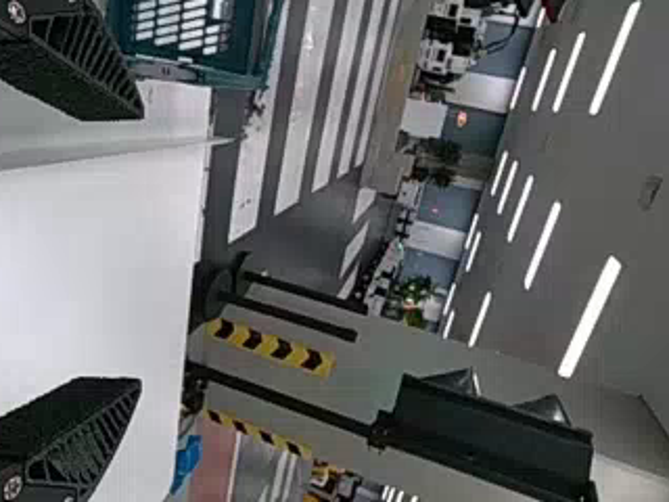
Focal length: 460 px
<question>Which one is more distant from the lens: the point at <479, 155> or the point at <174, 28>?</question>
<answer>the point at <479, 155></answer>
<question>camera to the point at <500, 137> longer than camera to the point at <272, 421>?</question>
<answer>yes</answer>
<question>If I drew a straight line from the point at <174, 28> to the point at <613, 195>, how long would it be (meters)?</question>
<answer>4.86 m</answer>
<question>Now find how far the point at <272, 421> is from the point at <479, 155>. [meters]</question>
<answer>13.97 m</answer>
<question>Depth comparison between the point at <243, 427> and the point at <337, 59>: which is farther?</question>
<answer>the point at <337, 59></answer>
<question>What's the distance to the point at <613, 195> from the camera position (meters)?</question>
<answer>4.41 m</answer>
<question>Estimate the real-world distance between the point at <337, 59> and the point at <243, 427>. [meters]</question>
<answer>3.01 m</answer>
